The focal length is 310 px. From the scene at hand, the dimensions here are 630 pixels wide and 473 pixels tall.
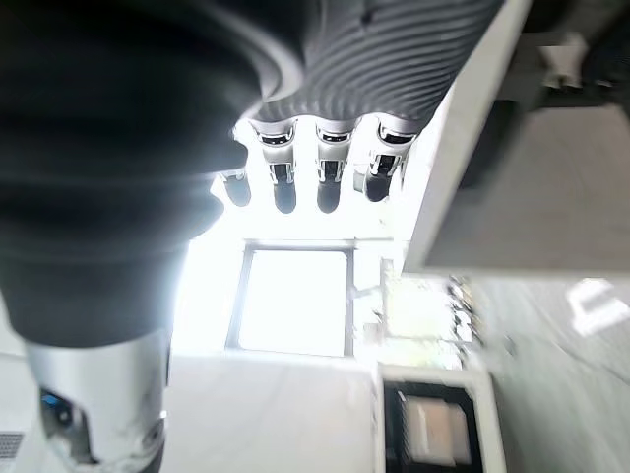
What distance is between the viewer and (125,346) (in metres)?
0.062

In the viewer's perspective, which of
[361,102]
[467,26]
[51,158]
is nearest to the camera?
[51,158]

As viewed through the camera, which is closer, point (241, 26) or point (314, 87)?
point (241, 26)

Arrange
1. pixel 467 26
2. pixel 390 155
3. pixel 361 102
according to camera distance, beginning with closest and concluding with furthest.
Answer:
pixel 467 26 < pixel 361 102 < pixel 390 155

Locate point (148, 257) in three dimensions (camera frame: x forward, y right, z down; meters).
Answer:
(0.058, -0.029, 0.001)

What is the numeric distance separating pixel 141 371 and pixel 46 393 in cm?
1.9

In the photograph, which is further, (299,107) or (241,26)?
(299,107)

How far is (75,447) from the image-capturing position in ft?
0.216

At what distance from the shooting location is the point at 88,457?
6.8 cm

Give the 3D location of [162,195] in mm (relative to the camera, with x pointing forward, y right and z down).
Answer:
(55, -25, -10)

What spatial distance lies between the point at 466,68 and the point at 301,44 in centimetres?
41.6

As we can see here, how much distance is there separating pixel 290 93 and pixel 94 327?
67mm

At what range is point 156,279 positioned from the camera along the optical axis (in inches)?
2.39

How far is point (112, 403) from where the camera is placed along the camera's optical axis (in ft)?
0.212

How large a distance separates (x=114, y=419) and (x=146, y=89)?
0.065 m

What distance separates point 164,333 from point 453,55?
0.092m

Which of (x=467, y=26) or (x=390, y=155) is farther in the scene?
(x=390, y=155)

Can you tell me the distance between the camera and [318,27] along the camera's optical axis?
59 mm

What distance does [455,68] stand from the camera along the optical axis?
0.078 metres

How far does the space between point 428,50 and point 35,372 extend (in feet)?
0.353

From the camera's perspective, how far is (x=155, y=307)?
0.063 metres

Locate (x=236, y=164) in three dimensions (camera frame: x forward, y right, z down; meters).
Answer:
(0.068, -0.014, -0.019)

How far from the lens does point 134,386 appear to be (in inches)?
2.61
